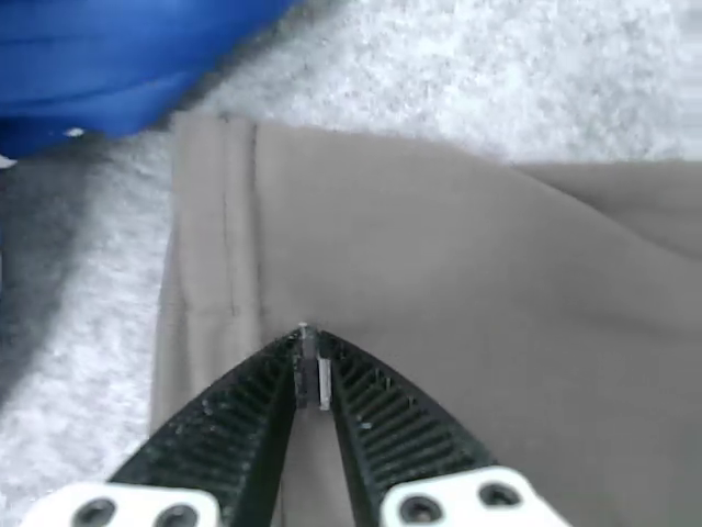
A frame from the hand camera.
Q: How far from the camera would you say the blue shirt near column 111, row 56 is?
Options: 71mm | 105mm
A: 105mm
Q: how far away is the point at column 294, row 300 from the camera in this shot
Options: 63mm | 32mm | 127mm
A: 127mm
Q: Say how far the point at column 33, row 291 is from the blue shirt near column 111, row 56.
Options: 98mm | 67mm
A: 67mm
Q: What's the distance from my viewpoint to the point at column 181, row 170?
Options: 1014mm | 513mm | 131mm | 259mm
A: 131mm
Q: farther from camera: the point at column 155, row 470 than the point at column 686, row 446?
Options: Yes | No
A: No
